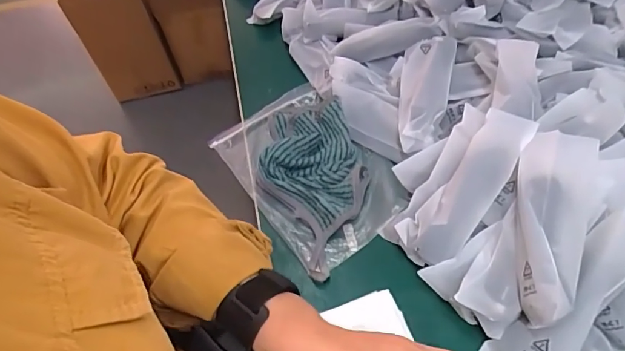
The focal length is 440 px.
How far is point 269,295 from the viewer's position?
0.981ft

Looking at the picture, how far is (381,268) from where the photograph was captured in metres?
0.413

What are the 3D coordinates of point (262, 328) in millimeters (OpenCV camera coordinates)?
(-32, 100, 287)

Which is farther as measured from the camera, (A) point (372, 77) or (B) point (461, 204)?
(A) point (372, 77)

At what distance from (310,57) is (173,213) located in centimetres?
30.4

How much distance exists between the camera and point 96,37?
5.031 feet

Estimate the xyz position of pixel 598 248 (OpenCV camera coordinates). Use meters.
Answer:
(0.222, 0.057, 0.342)

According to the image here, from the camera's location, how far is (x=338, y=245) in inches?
16.78

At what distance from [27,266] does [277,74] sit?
0.516 m

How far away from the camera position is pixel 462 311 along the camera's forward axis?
0.376 m

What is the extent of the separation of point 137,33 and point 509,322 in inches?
59.80

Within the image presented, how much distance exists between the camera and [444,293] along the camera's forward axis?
1.220 feet

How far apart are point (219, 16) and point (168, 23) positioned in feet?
0.606

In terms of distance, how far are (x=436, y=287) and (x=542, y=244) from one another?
0.303ft

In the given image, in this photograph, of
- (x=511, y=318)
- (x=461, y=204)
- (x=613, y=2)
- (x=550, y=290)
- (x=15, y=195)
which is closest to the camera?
(x=15, y=195)

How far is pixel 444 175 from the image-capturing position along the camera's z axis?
40.4 cm

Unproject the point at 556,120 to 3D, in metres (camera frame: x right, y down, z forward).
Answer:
(0.221, -0.050, 0.400)

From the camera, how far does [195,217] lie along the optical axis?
0.338m

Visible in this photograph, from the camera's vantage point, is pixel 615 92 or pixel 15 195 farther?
pixel 615 92

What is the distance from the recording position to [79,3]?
1.454 meters

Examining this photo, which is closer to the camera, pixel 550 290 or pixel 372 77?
pixel 550 290

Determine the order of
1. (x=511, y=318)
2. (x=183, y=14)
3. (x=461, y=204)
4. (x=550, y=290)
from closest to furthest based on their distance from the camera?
(x=550, y=290)
(x=511, y=318)
(x=461, y=204)
(x=183, y=14)
